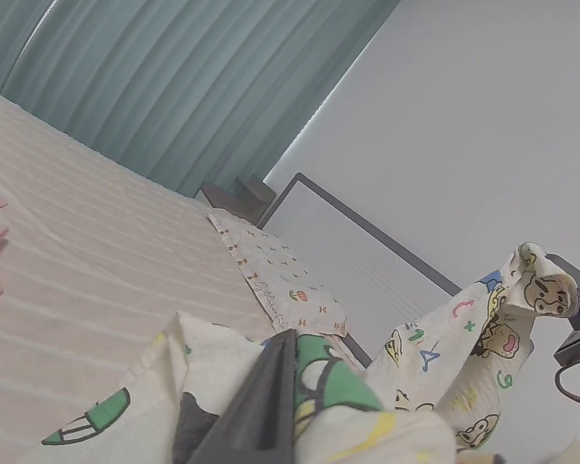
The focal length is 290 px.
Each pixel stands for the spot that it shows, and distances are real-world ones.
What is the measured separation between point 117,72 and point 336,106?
1.339 m

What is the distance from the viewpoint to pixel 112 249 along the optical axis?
0.688 m

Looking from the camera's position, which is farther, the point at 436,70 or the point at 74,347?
the point at 436,70

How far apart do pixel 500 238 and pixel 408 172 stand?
0.517 m

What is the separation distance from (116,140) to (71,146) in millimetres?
457

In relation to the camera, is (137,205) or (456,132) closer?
(137,205)

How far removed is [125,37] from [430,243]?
1733 mm

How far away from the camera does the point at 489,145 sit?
1.020 meters

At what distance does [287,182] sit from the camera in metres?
1.826

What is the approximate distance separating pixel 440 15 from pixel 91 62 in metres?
2.094

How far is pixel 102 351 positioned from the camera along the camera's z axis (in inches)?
17.08

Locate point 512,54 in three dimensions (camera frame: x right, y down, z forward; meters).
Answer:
(1.110, -0.835, 1.009)

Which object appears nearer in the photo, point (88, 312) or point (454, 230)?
point (88, 312)

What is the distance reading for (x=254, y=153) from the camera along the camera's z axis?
189.8 centimetres

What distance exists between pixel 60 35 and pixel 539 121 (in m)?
2.224

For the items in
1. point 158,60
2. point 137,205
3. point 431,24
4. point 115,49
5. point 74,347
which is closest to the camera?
point 74,347

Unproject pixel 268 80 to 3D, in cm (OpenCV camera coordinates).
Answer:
(-14.2, -94.1, 163.4)

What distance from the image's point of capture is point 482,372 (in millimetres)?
192

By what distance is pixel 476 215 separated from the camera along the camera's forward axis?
99.3 cm

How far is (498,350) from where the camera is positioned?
0.191m

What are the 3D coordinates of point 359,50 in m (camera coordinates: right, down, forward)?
(0.504, -1.306, 1.784)

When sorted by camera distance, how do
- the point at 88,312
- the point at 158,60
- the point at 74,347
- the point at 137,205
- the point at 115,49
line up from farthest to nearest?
the point at 158,60, the point at 115,49, the point at 137,205, the point at 88,312, the point at 74,347

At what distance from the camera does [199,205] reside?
4.847 feet
